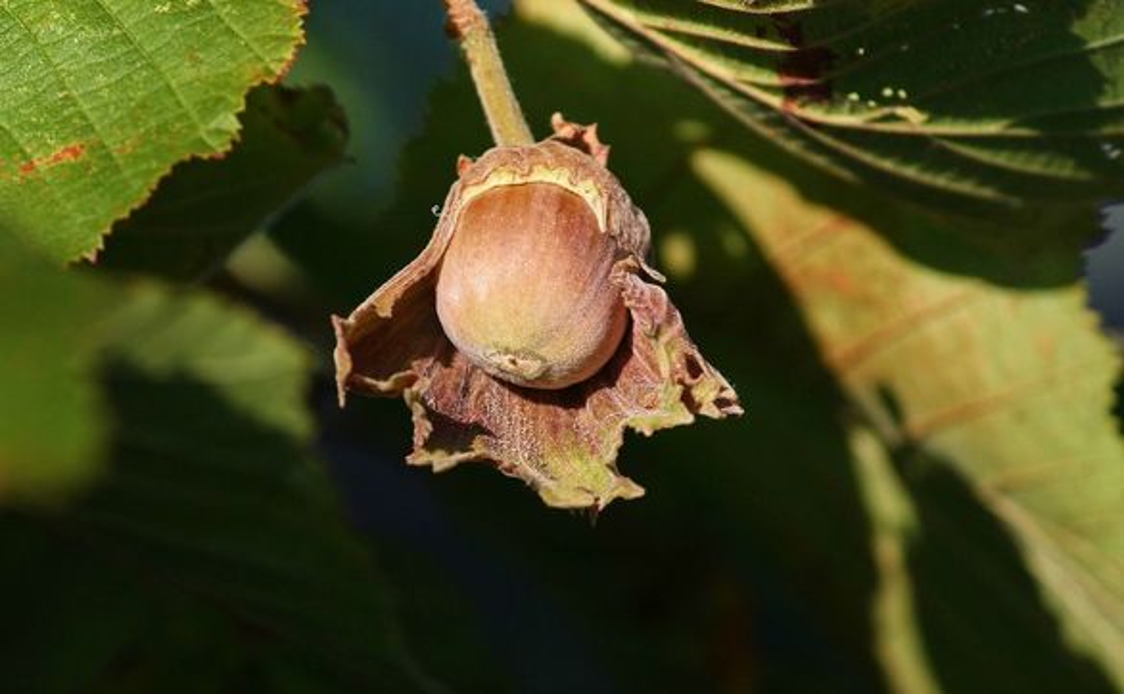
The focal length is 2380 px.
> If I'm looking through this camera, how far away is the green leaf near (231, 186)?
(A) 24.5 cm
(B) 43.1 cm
A
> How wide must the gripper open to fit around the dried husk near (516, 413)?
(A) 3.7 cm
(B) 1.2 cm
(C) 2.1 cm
A
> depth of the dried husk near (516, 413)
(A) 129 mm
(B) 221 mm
B
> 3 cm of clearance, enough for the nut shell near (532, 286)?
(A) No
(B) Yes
B
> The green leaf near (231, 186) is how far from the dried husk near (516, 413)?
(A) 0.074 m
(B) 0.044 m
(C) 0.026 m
B
